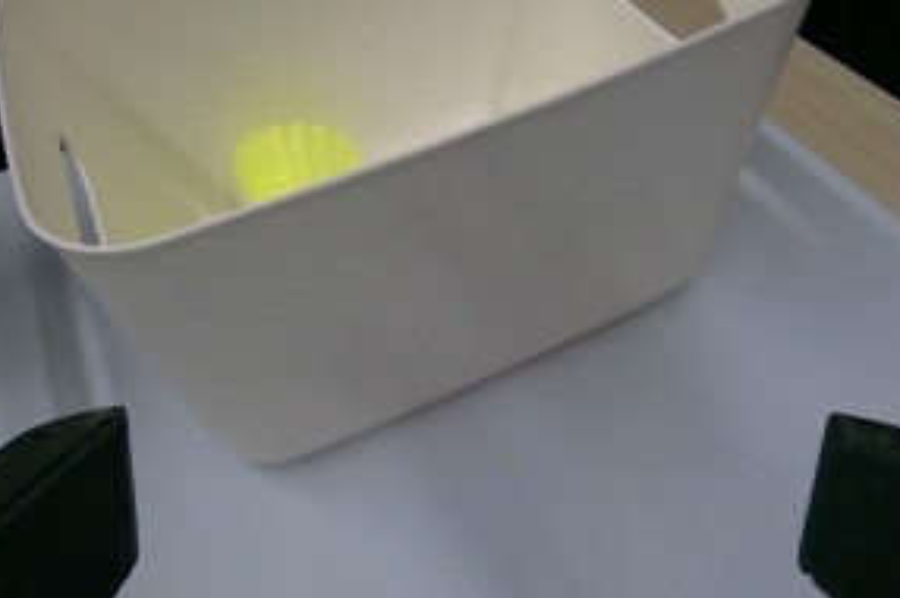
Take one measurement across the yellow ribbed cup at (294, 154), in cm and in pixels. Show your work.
Physical size ≈ 6.1 cm
Opposite edges: (236, 174), (346, 137)
Size in pixels = sqrt((346 - 236)^2 + (174 - 137)^2) = 116 px
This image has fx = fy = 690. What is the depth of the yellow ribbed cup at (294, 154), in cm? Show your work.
Depth = focal length * physical size / size in pixels = 690 * 6.1 / 116 = 36.3 cm
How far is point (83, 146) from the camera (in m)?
0.285
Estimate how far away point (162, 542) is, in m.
0.288
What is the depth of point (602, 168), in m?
0.220
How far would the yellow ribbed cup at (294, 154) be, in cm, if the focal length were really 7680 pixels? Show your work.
Depth = focal length * physical size / size in pixels = 7680 * 6.1 / 116 = 403.9 cm
